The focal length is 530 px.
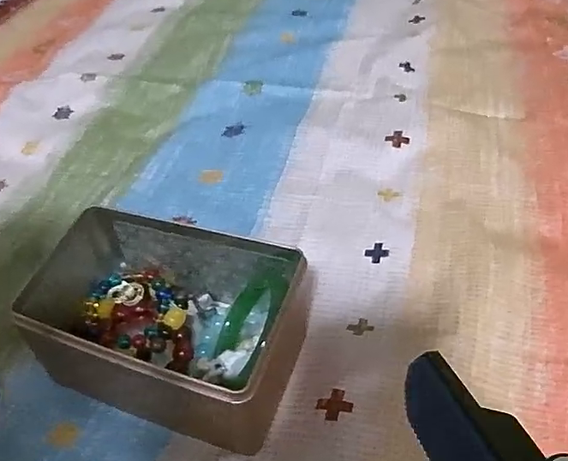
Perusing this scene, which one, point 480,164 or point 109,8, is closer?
point 480,164

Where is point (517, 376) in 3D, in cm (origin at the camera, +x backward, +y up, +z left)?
(-27.9, -8.4, -13.8)

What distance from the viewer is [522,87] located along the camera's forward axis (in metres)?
0.465

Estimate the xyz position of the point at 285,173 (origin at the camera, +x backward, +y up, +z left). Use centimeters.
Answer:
(-40.8, 4.4, -0.2)

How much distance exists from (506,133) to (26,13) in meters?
0.697

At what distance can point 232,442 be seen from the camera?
0.251m

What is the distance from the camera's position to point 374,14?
0.578 m

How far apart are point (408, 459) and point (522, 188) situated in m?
0.231

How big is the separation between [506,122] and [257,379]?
33.0 cm

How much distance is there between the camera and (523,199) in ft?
1.222

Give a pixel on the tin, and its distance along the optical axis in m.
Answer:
(144, 391), 0.246 m

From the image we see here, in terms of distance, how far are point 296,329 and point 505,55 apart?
15.71 inches

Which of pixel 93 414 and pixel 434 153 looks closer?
pixel 93 414

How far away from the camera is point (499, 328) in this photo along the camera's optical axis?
0.301 metres

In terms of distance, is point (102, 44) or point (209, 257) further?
point (102, 44)

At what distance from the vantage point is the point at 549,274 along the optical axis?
32.7cm

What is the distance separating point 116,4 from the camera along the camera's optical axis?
2.179 ft

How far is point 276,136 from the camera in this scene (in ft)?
1.446
